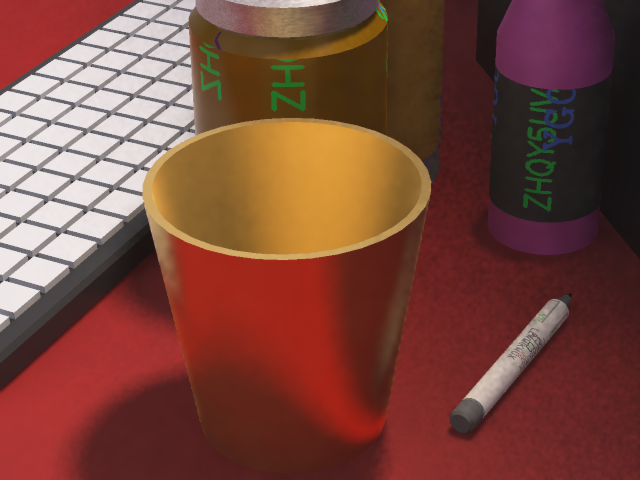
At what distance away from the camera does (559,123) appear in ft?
1.999

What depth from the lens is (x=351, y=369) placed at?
50.3 centimetres

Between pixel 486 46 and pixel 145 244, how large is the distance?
0.228m

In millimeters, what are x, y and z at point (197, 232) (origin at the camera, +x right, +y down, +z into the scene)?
(-41, -3, 540)

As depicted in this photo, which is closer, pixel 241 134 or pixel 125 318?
pixel 241 134

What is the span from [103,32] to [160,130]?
112 mm

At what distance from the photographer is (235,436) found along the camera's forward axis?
52.2 centimetres

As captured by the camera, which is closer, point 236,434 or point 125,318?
point 236,434

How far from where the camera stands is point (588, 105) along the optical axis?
0.609m

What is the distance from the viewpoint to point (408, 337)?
59.2cm

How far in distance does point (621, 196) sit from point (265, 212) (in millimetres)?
167

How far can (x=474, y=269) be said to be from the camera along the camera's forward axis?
631 mm

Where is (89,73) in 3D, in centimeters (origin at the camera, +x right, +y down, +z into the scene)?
(-10.8, -7.8, 75.0)

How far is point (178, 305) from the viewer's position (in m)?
0.504

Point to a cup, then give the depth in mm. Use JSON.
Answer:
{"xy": [289, 318], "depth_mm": 482}

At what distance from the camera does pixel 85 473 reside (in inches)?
20.77

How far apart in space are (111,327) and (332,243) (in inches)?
3.88

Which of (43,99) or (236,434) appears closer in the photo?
(236,434)
